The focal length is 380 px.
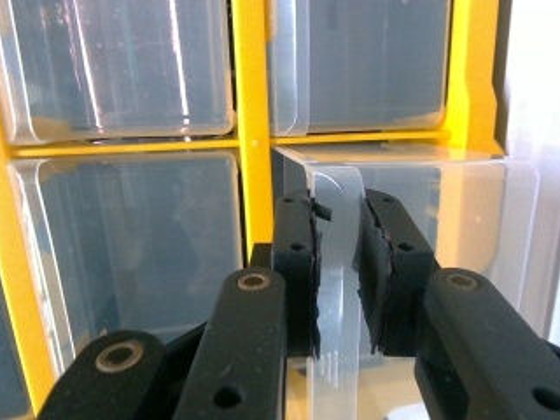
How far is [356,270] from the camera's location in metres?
0.096

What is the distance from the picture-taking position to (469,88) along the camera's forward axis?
15.8cm

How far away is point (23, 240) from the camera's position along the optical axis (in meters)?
0.146

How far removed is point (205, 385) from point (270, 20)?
133 mm

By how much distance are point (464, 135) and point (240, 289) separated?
0.134 meters

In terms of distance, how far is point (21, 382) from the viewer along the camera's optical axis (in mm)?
168

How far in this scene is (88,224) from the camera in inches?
6.08

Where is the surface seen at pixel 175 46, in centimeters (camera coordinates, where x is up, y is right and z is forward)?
(6.2, -3.9, 14.6)

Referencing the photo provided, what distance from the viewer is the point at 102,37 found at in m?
0.141

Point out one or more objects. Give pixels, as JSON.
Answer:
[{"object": "clear drawer", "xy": [475, 210]}]

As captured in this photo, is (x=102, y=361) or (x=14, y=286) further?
(x=14, y=286)

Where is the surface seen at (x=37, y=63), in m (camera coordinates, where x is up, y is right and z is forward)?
(0.051, -0.085, 0.137)

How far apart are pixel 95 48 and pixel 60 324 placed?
0.105 meters

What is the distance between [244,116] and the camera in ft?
0.494

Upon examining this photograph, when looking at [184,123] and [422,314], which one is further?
[184,123]

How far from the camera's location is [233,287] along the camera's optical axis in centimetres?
7.2

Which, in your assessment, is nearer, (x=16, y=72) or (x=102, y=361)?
(x=102, y=361)

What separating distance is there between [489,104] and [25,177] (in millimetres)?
184
